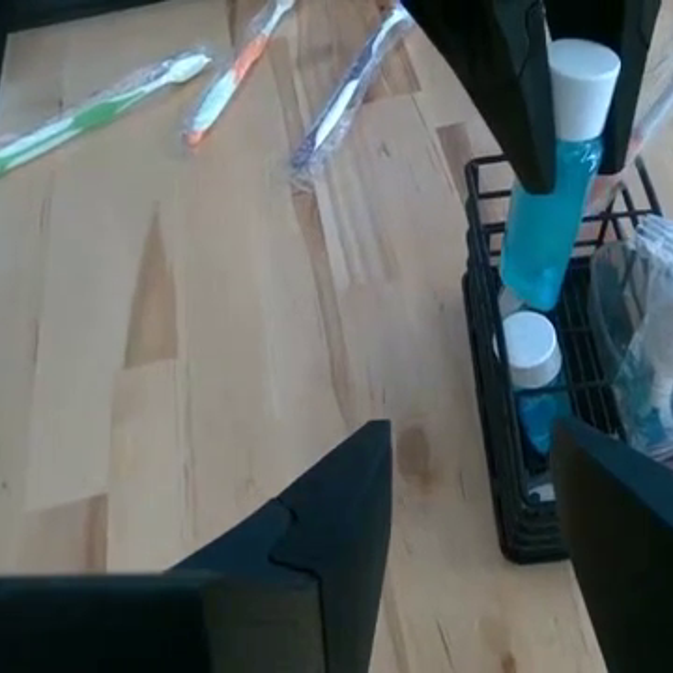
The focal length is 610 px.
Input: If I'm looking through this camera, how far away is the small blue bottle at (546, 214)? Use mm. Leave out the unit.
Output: 188
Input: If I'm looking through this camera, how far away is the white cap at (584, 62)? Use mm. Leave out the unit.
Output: 163
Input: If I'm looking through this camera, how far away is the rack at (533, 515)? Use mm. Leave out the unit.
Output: 248
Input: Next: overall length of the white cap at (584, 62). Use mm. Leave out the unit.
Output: 27
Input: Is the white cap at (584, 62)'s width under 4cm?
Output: Yep.
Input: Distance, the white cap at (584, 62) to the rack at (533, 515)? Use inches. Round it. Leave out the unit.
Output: 7
